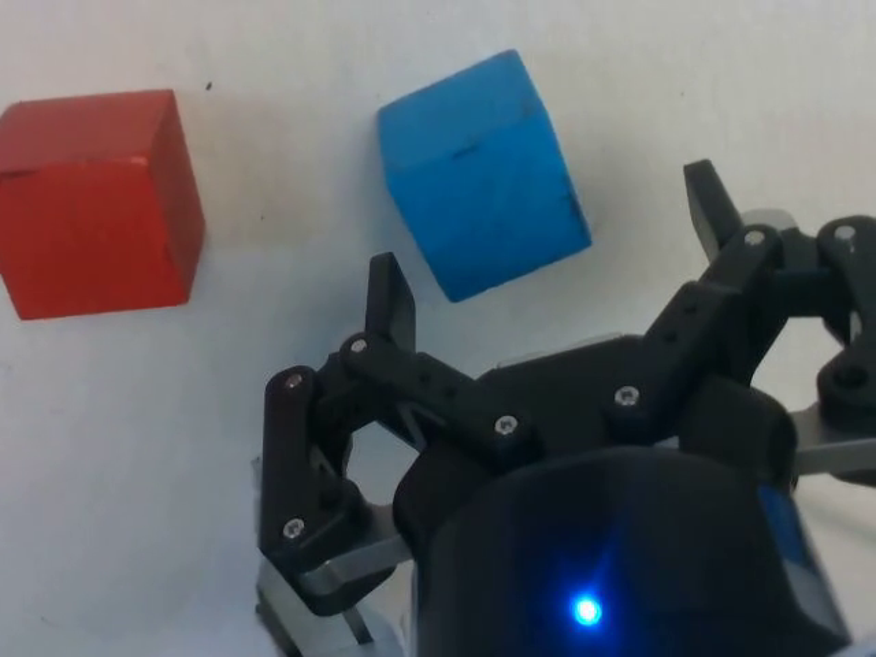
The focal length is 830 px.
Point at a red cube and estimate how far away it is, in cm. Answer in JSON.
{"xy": [101, 218], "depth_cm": 23.0}
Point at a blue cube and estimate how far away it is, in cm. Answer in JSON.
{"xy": [479, 184], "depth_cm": 23.5}
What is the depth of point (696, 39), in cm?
27.0
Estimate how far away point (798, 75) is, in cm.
28.1
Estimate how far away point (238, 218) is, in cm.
28.9
